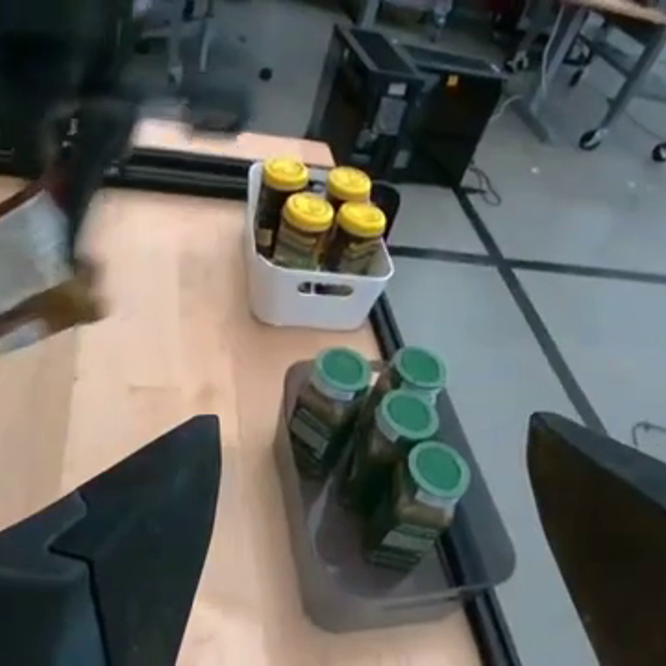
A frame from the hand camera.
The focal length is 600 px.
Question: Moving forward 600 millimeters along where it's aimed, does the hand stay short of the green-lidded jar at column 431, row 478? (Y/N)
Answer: N.

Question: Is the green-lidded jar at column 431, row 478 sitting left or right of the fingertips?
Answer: right

